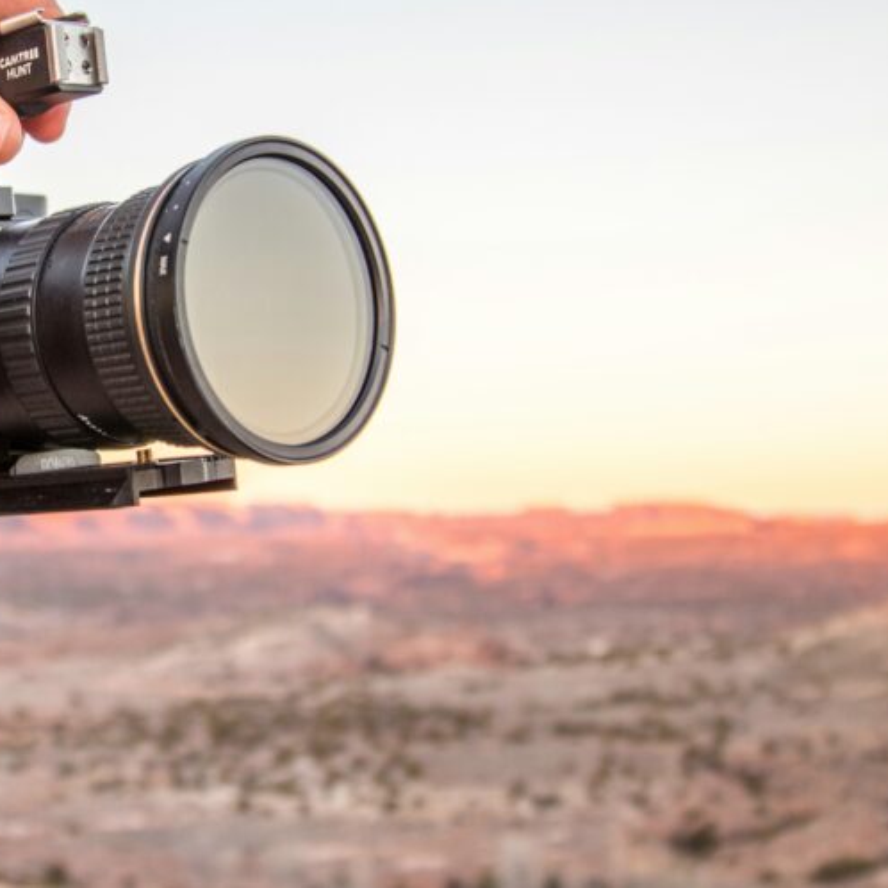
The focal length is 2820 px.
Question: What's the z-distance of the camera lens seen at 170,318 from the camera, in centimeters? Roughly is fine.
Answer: 75 cm.

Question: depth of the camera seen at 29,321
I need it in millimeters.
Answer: 811 mm.

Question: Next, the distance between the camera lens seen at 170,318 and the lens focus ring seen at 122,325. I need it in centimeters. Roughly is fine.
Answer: 2 cm.

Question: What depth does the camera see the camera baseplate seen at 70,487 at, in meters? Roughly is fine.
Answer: 0.81 m.

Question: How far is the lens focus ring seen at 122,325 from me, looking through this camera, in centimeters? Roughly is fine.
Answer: 77 cm.

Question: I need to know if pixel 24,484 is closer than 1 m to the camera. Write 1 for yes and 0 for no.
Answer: 1

